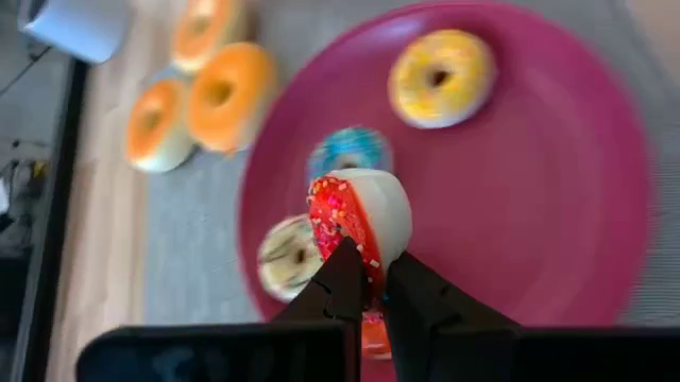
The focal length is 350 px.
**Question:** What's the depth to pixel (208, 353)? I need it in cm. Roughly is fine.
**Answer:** 4 cm.

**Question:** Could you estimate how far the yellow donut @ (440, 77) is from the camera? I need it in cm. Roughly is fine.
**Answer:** 18 cm.

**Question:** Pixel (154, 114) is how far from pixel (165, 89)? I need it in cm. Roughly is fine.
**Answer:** 2 cm.

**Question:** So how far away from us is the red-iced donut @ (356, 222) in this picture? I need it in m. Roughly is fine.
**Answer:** 0.10 m.

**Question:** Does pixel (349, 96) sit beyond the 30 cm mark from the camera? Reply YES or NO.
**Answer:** NO.

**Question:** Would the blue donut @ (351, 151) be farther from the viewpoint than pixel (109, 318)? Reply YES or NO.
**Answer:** NO.

